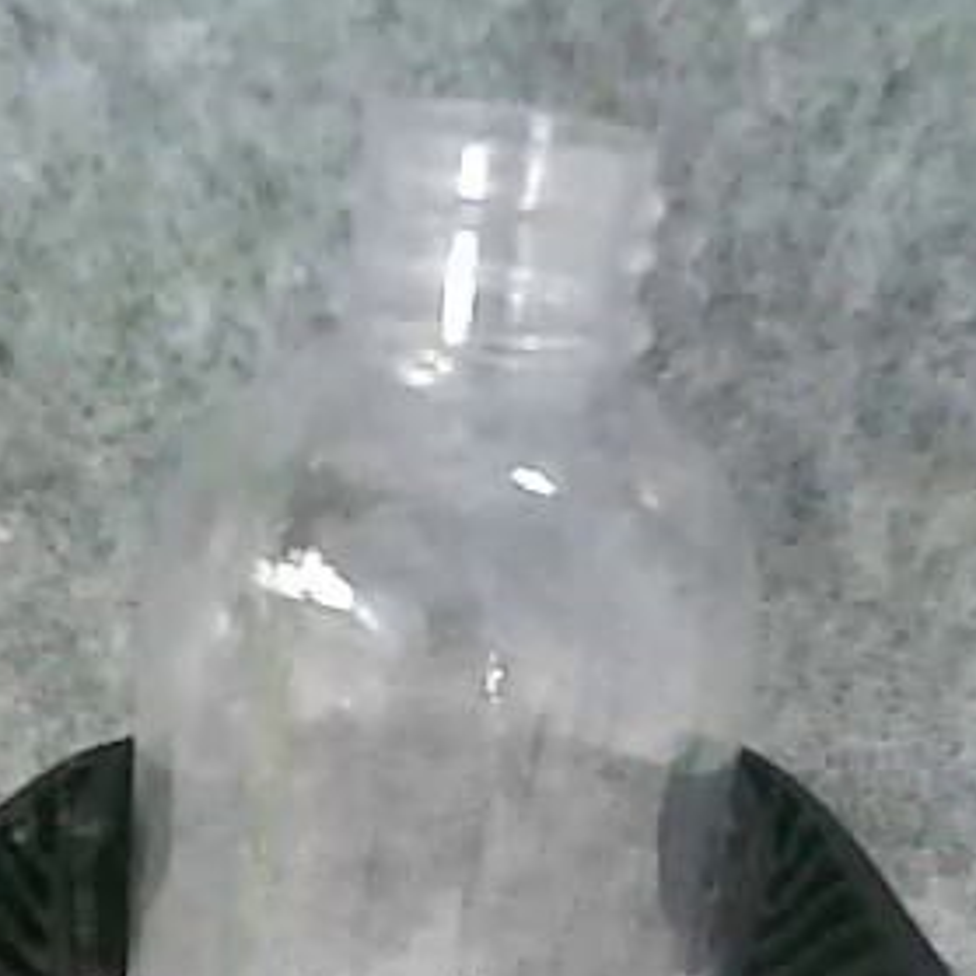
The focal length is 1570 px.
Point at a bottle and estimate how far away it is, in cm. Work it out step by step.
Location: (449, 589)
Endpoints: (138, 737), (732, 761)
Span in the image = √((732 - 138)² + (761 - 737)²) = 594 px
Physical span ≈ 4.8 cm
Depth = focal length · physical span / span in the image = 1570 · 4.8 / 594 = 12.7 cm
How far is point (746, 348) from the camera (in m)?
0.121
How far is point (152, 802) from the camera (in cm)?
12.8
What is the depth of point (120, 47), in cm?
11.4
